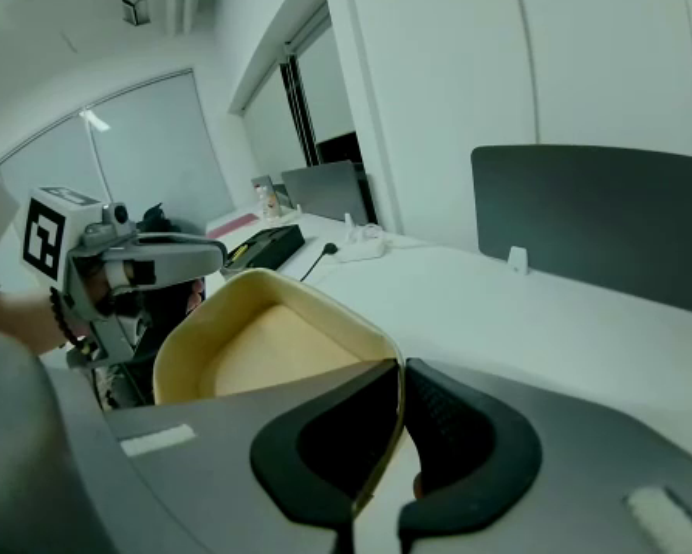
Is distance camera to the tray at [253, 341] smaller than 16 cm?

no

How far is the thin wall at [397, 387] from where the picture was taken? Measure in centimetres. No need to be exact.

About 11 cm.

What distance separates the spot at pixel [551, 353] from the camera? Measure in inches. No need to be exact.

I'd estimate 10 in.

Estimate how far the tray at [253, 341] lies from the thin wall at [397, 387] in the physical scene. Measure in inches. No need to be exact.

5 in or so.

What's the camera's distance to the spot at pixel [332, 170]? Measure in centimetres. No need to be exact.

Its depth is about 81 cm.

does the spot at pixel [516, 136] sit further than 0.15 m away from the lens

yes

